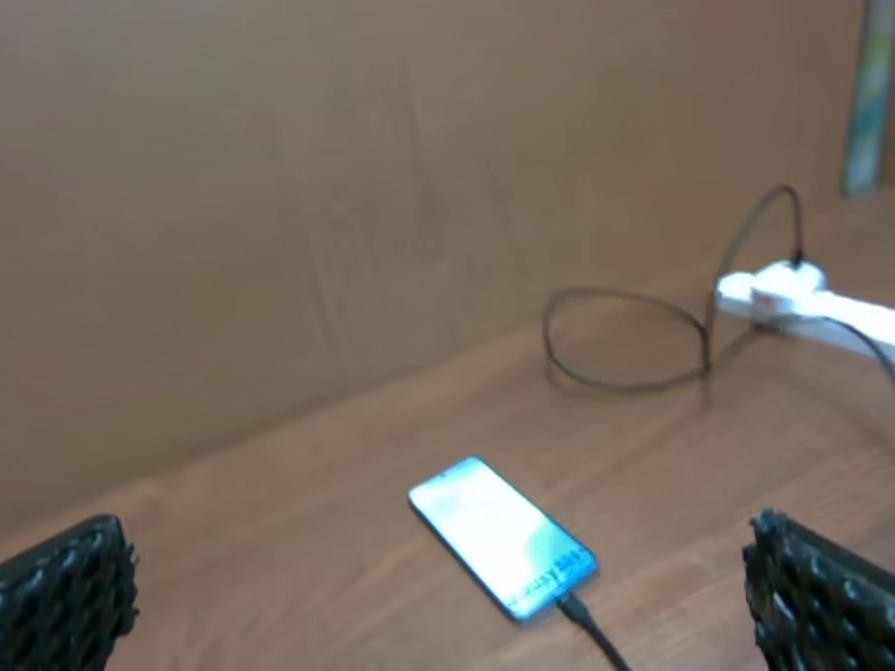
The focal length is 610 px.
Q: how wide the phone is? A rough figure will do. Don't use digits.
A: Seventy-three millimetres
Q: distance from camera to the phone? A rough figure will do. Don't use digits.
A: Four hundred fifty-eight millimetres
